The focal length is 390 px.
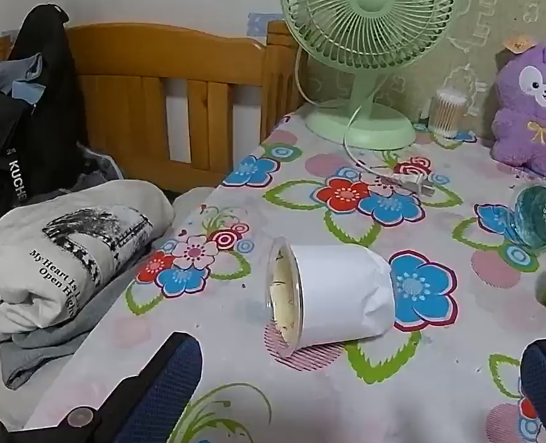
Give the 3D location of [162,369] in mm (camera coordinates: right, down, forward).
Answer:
(-30, 38, 93)

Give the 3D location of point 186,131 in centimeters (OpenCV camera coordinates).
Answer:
(-19.1, -19.2, 80.5)

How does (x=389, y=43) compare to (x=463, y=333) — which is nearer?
(x=463, y=333)

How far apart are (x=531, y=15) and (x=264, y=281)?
1.954ft

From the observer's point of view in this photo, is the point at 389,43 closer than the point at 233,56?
Yes

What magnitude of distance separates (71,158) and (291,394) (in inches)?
31.39

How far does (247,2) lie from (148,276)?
547 mm

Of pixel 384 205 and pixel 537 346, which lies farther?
pixel 384 205

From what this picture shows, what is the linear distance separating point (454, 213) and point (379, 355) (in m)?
0.222

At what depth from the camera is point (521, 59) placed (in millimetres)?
475

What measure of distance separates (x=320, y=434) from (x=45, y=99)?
786 millimetres

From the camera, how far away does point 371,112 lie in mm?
586

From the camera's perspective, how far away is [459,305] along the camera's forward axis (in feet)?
0.939

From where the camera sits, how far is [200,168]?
828 millimetres

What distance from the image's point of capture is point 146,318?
10.73 inches

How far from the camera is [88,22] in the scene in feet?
2.467

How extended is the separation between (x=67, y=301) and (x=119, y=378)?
0.201 metres

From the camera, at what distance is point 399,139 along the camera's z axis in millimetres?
539

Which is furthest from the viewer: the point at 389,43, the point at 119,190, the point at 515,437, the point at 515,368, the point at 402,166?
the point at 119,190

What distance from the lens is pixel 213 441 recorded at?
0.652 ft

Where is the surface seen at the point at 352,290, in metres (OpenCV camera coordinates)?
(0.047, 0.041, 0.225)

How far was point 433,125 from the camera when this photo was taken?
59.9 cm

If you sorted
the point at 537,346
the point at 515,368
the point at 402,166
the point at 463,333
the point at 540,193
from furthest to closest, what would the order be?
the point at 402,166
the point at 540,193
the point at 463,333
the point at 515,368
the point at 537,346
